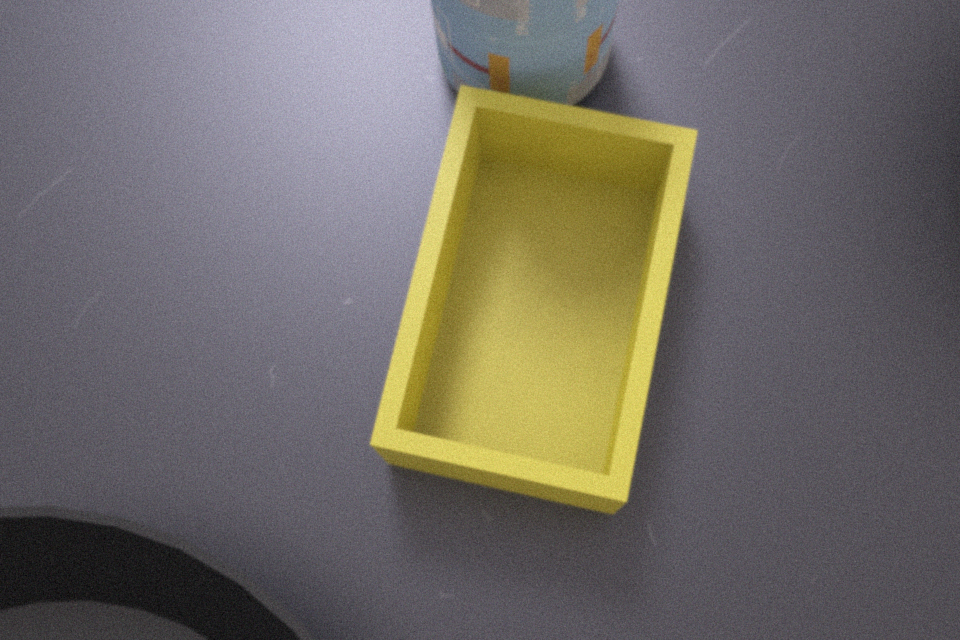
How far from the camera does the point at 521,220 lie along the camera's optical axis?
0.378 meters

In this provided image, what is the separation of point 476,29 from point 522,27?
1.6cm

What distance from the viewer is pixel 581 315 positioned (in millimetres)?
368

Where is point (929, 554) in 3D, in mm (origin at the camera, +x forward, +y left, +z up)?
(347, -144, -75)

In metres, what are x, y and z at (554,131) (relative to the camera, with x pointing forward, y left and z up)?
(0.349, -0.024, 0.061)

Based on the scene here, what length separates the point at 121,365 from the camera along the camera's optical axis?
0.373m

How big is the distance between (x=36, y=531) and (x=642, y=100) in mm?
248

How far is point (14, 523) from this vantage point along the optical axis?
0.318 m

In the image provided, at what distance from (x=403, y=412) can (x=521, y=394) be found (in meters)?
0.051

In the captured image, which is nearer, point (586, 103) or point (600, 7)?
point (600, 7)

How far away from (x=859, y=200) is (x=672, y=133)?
8.4 centimetres

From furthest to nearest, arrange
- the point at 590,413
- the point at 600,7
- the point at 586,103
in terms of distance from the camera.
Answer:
1. the point at 586,103
2. the point at 590,413
3. the point at 600,7

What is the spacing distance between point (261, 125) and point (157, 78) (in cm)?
4.4

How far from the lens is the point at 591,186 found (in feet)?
1.247

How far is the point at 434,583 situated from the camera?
13.79 inches

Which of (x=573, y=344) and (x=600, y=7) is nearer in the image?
(x=600, y=7)

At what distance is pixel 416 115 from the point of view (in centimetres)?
39.3

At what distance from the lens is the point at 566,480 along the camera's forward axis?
31.3cm

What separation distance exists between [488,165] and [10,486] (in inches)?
7.73

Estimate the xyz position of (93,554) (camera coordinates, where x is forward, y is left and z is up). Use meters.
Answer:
(0.327, 0.117, -0.071)

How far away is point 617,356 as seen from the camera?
1.194 ft

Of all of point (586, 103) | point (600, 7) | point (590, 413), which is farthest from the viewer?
point (586, 103)
